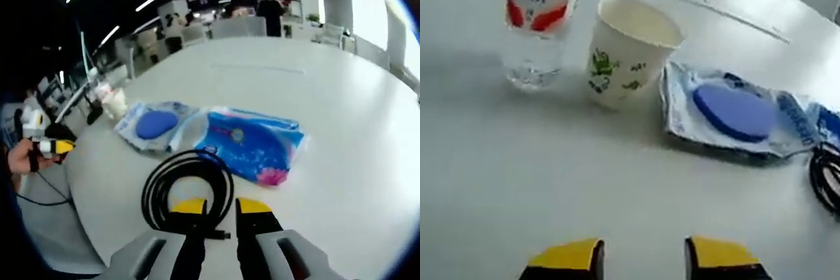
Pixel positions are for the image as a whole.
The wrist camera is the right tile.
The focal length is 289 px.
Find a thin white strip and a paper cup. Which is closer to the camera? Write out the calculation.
Thin white strip: at (731, 13), depth ≈ 55.3 cm
Paper cup: at (626, 51), depth ≈ 20.6 cm
Comparison: 20.6 < 55.3
Closer: paper cup
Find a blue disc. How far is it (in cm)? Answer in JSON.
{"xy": [731, 109], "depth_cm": 30.2}
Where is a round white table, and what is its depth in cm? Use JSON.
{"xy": [447, 185], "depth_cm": 15.5}
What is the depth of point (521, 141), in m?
0.200
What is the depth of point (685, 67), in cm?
33.1
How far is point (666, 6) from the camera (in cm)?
45.1
